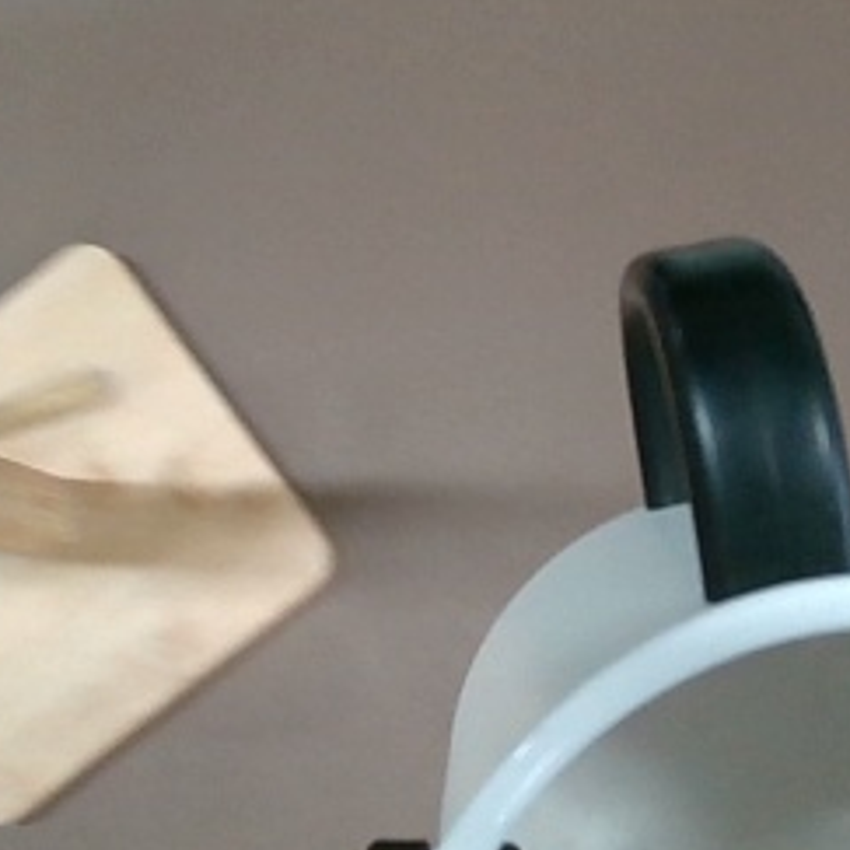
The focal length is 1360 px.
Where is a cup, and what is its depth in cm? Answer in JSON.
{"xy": [837, 788], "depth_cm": 19.6}
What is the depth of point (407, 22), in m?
0.524
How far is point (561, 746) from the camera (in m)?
0.125
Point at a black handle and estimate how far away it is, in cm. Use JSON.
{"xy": [736, 421], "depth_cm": 12.7}
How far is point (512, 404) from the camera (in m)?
0.498
